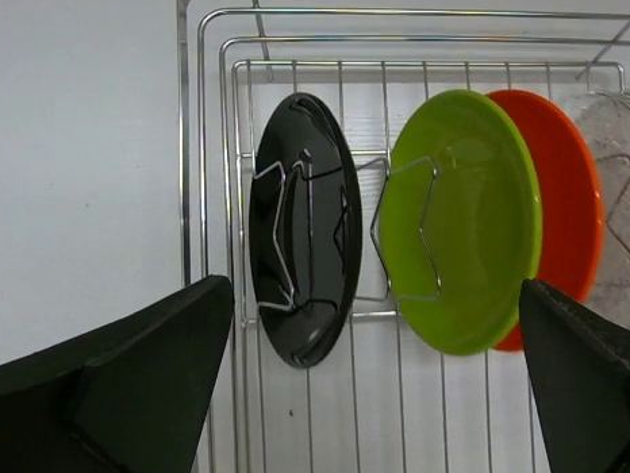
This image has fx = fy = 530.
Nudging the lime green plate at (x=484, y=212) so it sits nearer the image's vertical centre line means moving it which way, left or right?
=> left
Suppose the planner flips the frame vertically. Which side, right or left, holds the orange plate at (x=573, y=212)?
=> right
